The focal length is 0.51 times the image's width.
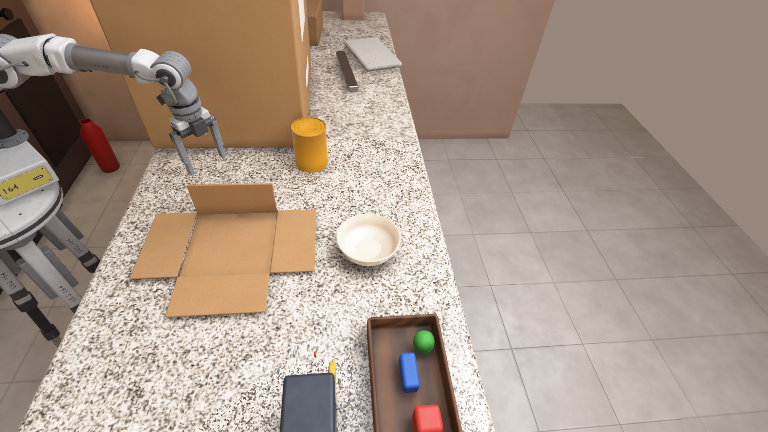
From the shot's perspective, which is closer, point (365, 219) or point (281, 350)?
point (281, 350)

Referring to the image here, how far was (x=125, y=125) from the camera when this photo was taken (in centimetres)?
288.9

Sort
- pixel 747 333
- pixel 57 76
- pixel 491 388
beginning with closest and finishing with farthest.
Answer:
1. pixel 491 388
2. pixel 747 333
3. pixel 57 76

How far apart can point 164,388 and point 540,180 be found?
2734mm

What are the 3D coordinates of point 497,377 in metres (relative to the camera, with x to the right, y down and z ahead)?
(0.537, 0.764, 1.903)

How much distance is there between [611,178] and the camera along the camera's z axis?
3014 mm

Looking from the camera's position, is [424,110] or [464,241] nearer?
[464,241]

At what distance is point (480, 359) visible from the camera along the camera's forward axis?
196.1 cm

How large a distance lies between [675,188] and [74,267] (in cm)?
395.2

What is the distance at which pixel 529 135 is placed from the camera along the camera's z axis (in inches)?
131.95

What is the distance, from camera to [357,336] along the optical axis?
0.908m

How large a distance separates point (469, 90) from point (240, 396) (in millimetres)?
2663

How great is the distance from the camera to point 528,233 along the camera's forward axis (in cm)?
256.8

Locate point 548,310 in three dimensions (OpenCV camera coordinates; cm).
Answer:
(89.1, 51.2, 217.8)

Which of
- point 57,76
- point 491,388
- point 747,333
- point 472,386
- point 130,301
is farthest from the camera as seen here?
point 57,76

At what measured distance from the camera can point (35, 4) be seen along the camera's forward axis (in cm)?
229.2

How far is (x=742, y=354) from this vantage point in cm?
206.3

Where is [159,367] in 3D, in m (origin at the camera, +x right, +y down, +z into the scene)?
(-0.466, 0.314, 0.834)

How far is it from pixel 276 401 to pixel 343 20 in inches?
78.76

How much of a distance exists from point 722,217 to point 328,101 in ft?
9.388

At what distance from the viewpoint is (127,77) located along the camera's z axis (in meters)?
1.148

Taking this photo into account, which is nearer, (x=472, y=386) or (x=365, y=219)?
(x=472, y=386)

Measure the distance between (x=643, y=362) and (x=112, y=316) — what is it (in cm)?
225.1
